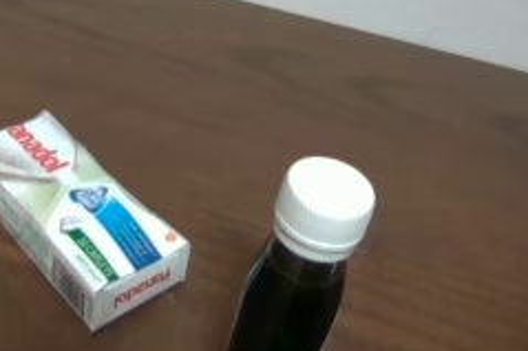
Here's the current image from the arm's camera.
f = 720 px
What is the depth value of the smooth white Panadol packet in m? No need to be exact. Format: JSON
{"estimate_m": 0.29}
Tell me the width of the smooth white Panadol packet in the real world. I need it in m. No need to be exact. Format: JSON
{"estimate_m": 0.05}
